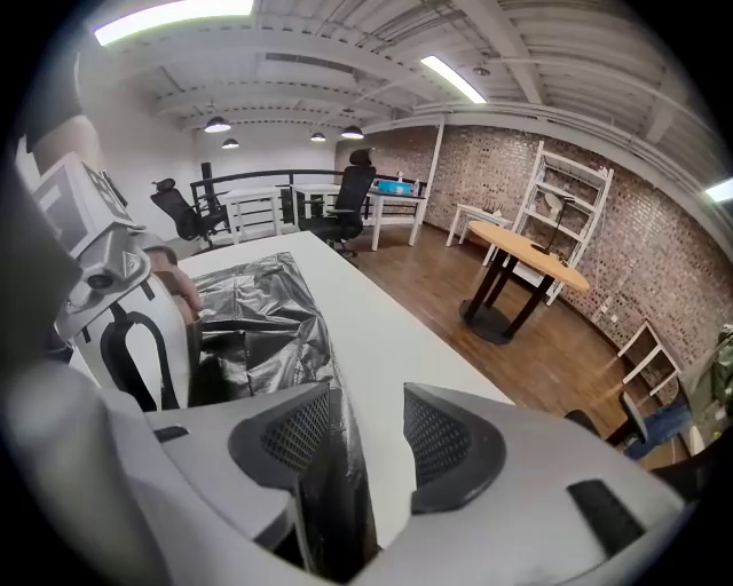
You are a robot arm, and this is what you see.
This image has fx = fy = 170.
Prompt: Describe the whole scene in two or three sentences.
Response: A gripper with two grey jaws and dark textured pads is held over a white table, where a crinkled, shiny black plastic sheet or bag lies. Beyond it is an open room with a wooden floor, black office chairs, white desks and a round-ended wooden table on dark legs. A brick wall runs along the right side, and lights hang from a white beamed ceiling.

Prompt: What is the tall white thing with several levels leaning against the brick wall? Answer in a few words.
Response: A white shelving unit

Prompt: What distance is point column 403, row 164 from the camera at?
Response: Point column 403, row 164 sits 3.79m from the camera.

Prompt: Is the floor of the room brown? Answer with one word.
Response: Yes

